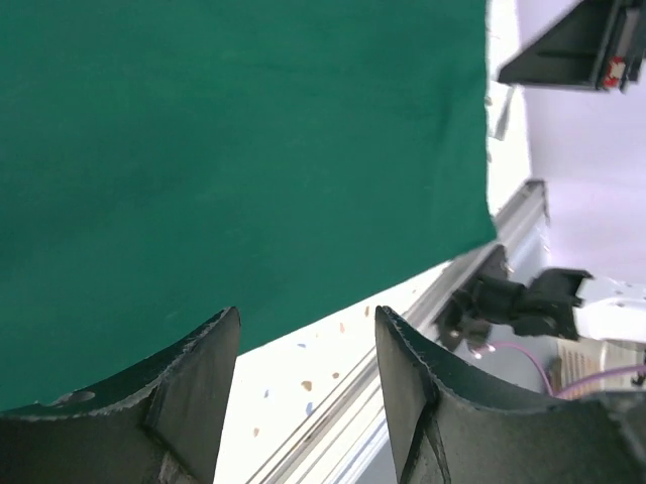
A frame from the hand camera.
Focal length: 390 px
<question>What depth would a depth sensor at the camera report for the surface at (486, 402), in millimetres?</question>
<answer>About 62 mm.</answer>
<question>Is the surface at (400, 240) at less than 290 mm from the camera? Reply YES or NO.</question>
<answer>NO.</answer>
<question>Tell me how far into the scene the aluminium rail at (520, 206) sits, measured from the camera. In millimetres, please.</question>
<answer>About 683 mm.</answer>
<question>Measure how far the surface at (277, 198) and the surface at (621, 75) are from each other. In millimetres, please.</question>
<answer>About 271 mm.</answer>
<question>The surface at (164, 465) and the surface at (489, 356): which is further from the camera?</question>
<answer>The surface at (489, 356).</answer>
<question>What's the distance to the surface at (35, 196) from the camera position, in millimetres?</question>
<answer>About 217 mm.</answer>
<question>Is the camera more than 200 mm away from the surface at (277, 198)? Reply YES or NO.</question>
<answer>YES.</answer>
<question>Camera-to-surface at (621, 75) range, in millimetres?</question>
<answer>About 280 mm.</answer>
